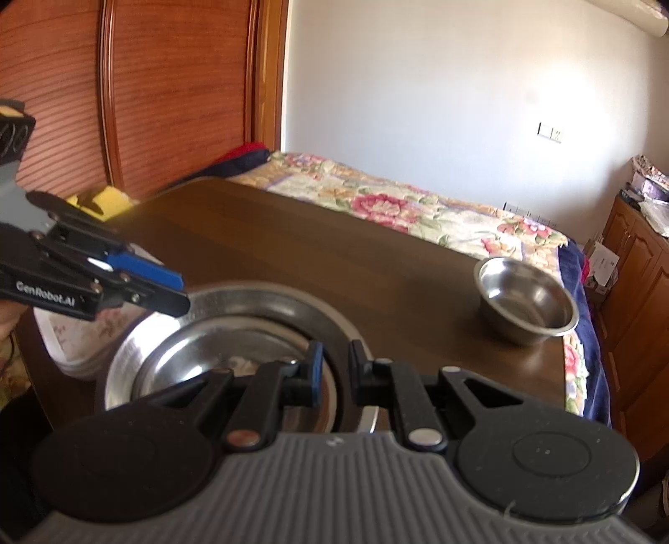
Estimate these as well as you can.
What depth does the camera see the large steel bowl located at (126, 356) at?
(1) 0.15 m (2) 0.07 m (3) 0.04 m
1
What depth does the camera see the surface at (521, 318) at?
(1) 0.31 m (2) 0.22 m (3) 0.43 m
1
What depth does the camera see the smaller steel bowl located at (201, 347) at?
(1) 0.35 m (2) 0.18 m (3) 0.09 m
2
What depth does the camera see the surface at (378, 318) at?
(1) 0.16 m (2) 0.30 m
2
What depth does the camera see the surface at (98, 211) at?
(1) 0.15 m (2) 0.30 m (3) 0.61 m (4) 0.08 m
3
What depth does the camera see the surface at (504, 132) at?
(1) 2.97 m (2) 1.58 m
2
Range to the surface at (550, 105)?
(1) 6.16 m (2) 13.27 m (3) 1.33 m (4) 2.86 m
3
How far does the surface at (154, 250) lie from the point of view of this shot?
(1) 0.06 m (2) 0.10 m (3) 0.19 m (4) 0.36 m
4
